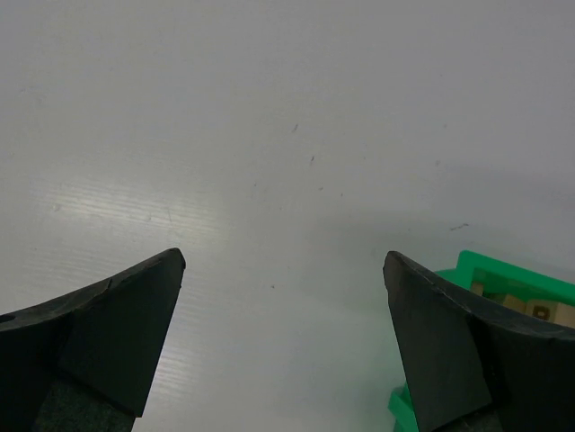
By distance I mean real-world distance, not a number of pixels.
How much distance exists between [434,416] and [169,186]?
0.288 metres

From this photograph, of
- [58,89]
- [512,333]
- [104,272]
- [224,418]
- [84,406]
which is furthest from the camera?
[58,89]

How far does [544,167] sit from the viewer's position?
0.333 m

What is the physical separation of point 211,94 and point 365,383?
0.298 meters

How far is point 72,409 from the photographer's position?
7.9cm

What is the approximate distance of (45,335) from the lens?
7.0 centimetres

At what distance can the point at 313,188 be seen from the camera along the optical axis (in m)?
0.326

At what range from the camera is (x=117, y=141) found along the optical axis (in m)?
0.333

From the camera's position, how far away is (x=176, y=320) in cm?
30.2

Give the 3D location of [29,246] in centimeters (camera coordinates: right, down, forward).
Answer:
(-23.8, 2.9, 31.3)

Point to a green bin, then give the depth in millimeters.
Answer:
[503, 274], 235 millimeters

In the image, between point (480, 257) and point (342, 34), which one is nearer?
point (480, 257)

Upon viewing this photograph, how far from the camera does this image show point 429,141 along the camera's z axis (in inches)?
13.25

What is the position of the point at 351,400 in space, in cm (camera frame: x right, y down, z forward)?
(4.7, 15.5, 29.1)

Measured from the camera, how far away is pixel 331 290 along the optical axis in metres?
0.308

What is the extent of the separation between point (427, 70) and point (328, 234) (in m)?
0.194

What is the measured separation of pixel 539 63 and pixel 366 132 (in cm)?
19.7

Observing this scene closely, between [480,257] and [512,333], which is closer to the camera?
[512,333]
